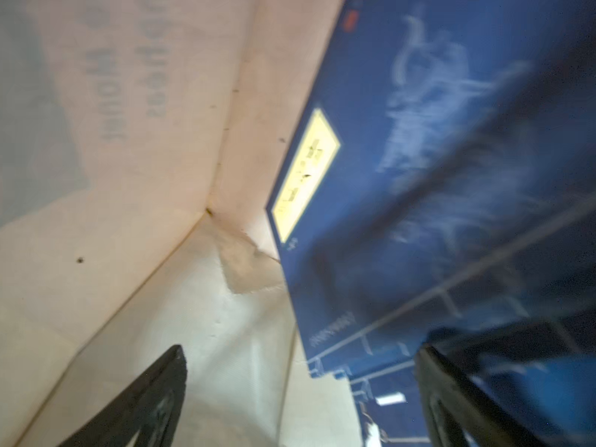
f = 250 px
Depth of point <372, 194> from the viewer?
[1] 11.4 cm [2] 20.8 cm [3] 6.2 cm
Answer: 1
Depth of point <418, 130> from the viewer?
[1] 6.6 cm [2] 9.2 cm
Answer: 2
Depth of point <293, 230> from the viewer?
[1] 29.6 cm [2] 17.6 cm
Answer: 2
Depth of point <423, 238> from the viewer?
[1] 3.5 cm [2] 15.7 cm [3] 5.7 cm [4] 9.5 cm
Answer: 4
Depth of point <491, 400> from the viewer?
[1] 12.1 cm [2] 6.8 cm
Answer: 2
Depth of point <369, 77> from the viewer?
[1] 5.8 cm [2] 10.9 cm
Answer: 2
